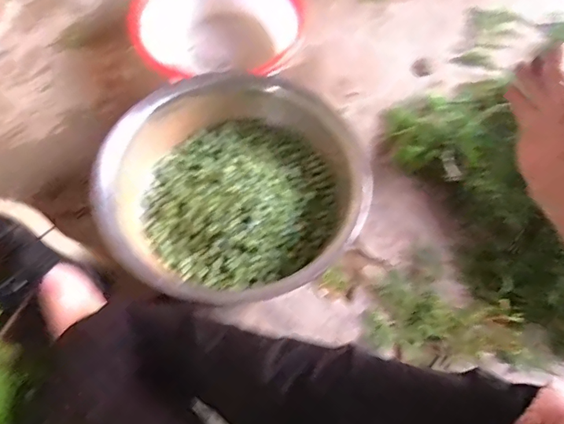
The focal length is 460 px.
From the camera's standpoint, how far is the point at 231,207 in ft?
2.756

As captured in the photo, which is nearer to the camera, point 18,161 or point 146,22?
point 18,161

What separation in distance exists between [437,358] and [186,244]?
1.580 feet

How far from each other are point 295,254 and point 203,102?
38.5 centimetres

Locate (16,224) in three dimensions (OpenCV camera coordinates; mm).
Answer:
(-403, 19, 702)

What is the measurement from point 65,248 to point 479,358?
2.320 ft

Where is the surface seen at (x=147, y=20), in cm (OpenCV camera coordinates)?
(-32.3, -45.7, 110.7)

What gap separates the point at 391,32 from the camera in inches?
46.92

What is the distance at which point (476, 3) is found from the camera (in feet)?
4.256

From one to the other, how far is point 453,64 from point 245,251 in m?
0.697

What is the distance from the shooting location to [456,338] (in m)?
0.801

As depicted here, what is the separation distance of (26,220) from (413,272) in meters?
0.676

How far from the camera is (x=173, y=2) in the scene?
3.628ft

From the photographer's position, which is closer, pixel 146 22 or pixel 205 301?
pixel 205 301

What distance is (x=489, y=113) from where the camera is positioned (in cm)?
88.7

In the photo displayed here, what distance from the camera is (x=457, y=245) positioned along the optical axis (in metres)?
0.894

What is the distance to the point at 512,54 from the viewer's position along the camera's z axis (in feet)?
3.657

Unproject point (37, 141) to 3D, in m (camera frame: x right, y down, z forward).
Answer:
(-0.533, -0.154, 1.007)

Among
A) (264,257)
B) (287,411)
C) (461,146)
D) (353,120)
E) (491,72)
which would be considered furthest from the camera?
(491,72)

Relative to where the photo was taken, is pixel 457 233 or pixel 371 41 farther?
pixel 371 41

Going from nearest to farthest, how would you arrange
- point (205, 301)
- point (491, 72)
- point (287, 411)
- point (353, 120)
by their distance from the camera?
point (287, 411) < point (205, 301) < point (353, 120) < point (491, 72)

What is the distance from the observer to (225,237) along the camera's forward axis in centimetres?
82.2

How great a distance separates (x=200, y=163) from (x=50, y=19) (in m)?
0.618
